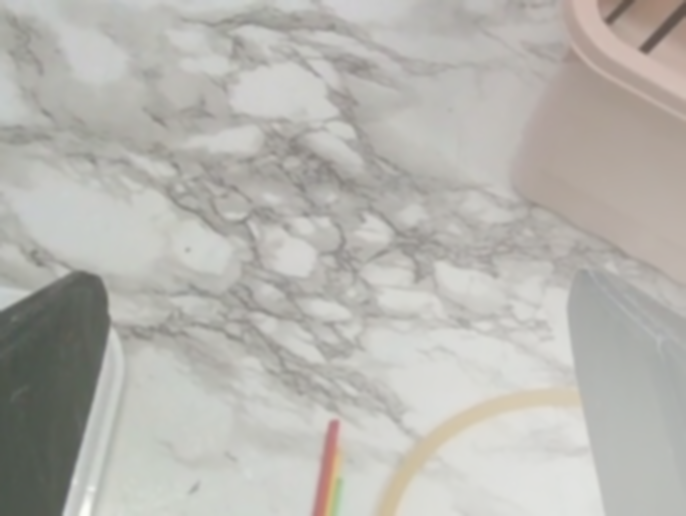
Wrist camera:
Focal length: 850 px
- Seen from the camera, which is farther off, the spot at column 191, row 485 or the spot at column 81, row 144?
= spot at column 81, row 144
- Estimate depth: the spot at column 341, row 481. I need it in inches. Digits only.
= 15.1
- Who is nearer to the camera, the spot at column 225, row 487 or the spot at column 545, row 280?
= spot at column 225, row 487
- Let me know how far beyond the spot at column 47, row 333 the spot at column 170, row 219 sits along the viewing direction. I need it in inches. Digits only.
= 11.7
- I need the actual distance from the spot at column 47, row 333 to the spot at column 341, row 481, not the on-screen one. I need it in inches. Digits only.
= 10.9
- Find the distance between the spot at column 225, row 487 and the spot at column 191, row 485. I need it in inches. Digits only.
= 0.5
